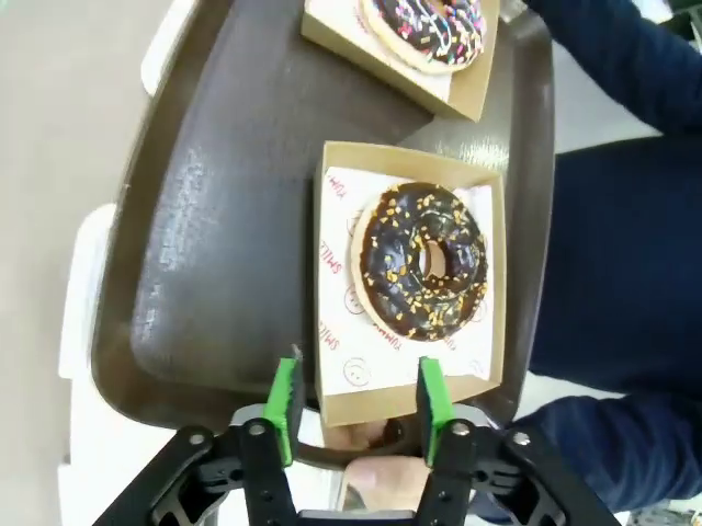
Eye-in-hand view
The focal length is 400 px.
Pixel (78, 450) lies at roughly 0.32 m from the camera.
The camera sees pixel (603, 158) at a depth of 0.46 m.
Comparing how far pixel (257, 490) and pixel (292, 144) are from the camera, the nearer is pixel (257, 490).
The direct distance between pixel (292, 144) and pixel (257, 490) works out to 0.20 m.
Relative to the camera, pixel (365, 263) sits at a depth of 0.22 m.
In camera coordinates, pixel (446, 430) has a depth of 0.10 m.
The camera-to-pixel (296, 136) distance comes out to 0.23 m.
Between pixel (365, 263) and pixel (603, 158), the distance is 0.45 m.
